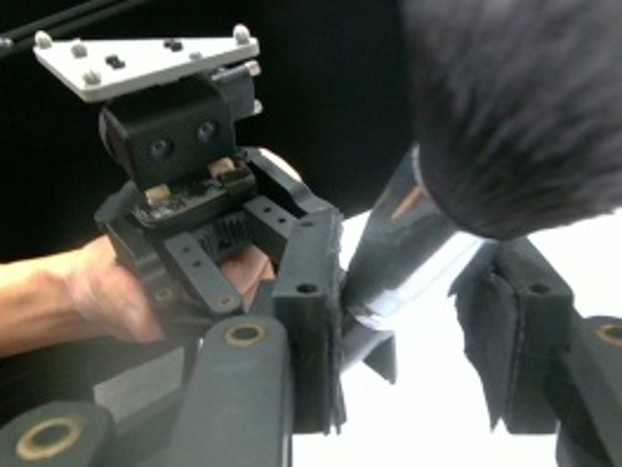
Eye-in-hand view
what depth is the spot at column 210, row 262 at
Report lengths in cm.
18.2 cm

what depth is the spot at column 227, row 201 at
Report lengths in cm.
20.9 cm

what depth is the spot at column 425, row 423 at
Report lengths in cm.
25.9 cm

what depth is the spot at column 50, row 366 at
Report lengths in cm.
37.7 cm

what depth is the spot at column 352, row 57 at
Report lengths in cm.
69.4 cm

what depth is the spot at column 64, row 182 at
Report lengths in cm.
67.3 cm

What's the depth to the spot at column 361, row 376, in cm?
31.1 cm

